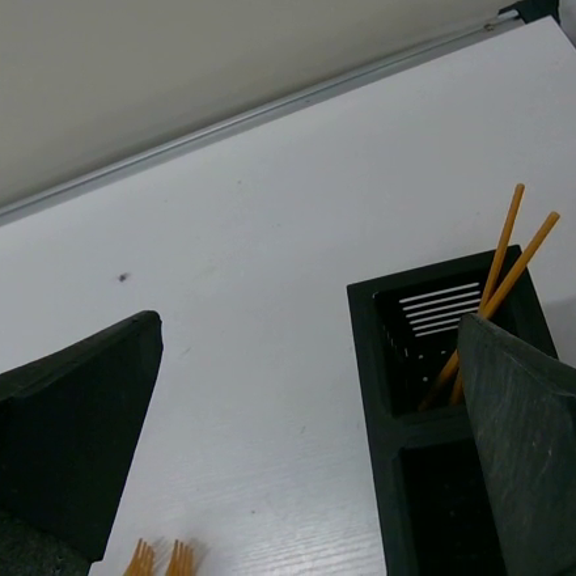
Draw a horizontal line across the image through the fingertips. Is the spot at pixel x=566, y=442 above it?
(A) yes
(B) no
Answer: B
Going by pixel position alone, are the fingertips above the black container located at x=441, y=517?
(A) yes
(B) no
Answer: A
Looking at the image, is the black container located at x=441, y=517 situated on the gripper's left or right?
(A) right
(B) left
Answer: A
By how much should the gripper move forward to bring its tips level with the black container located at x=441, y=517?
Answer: 0.7 centimeters
